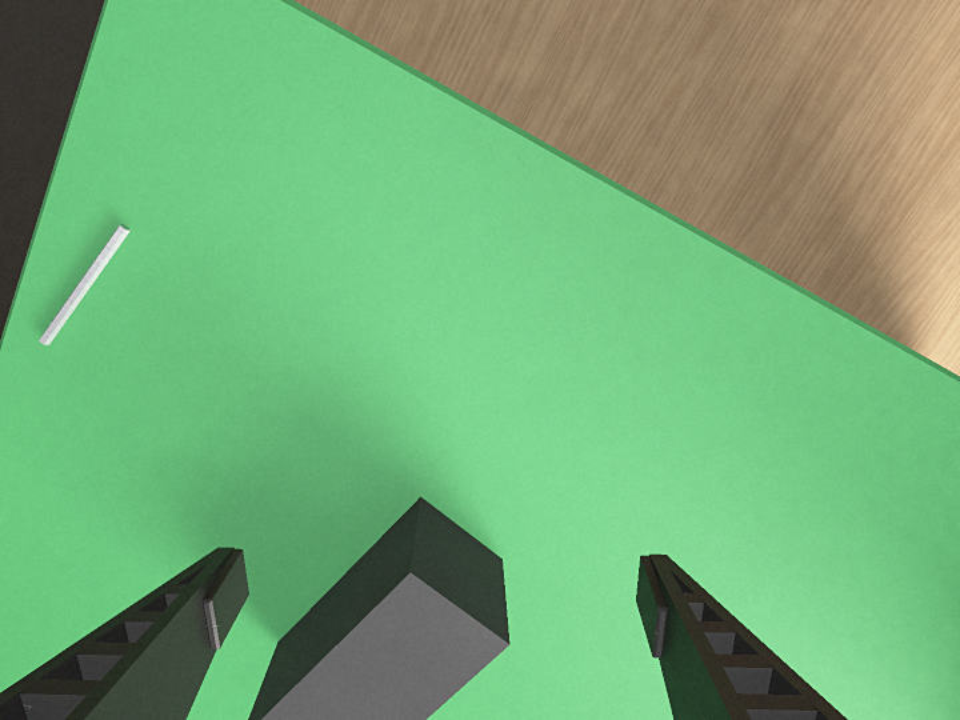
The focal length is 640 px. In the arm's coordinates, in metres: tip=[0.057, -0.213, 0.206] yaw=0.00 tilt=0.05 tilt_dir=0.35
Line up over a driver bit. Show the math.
Driver bit: at (84, 284)
Where the gripper would land: (453, 371)
Offset right in the picture ≈ -0.124 m
Offset up in the picture ≈ 0.033 m
Picture right, in the arm's axes = (cos(yaw), sin(yaw)) = (cos(0.00), sin(0.00)) = (1.000, 0.000)
Picture up, in the arm's axes = (-sin(yaw), cos(yaw)) = (0.000, 1.000)
Move = offset right · picture right + offset up · picture up = -0.124 · (1.000, 0.000) + 0.033 · (0.000, 1.000) = (-0.124, 0.033) m
Target = tip + move = (0.057, -0.213) + (-0.124, 0.033) = (-0.067, -0.180) m
Length of the move = √((-0.124)² + 0.033²) = 0.128 m
Lined up to begin with (within 0.02 m)? 0.128 ≥ 0.02, so no
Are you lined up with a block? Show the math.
Block: at (394, 628)
Where the gripper would land: (453, 371)
Offset right in the picture ≈ -0.020 m
Offset up in the picture ≈ -0.073 m
Picture right, in the arm's axes = (cos(yaw), sin(yaw)) = (cos(0.00), sin(0.00)) = (1.000, 0.000)
Picture up, in the arm's axes = (-sin(yaw), cos(yaw)) = (0.000, 1.000)
Move = offset right · picture right + offset up · picture up = -0.020 · (1.000, 0.000) + (-0.073) · (0.000, 1.000) = (-0.020, -0.073) m
Target = tip + move = (0.057, -0.213) + (-0.020, -0.073) = (0.037, -0.286) m
Length of the move = √((-0.020)² + (-0.073)²) = 0.076 m
Lined up (within 0.02 m)? 0.076 ≥ 0.02, so no
